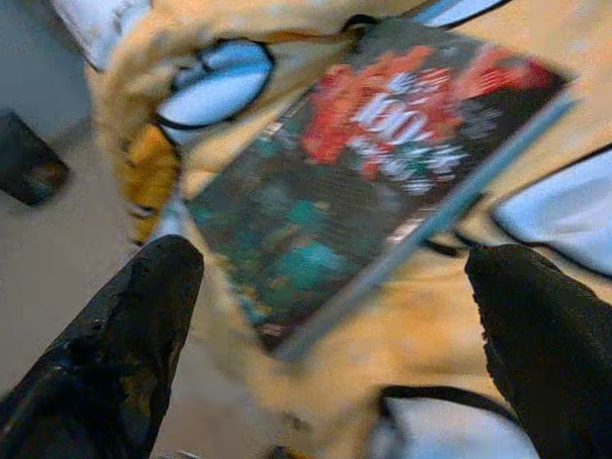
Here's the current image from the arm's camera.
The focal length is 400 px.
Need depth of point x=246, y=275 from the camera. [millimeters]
Approximately 220 millimetres.
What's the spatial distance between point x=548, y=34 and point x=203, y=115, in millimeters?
Approximately 217 millimetres.
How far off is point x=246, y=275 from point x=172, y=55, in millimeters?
Approximately 175 millimetres.
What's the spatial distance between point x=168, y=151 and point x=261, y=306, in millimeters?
Approximately 167 millimetres.
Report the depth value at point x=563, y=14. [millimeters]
Approximately 211 millimetres.
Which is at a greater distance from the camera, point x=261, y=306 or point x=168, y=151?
Point x=168, y=151.
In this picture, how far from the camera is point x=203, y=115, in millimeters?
Approximately 285 millimetres.
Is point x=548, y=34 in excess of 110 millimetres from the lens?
Yep.
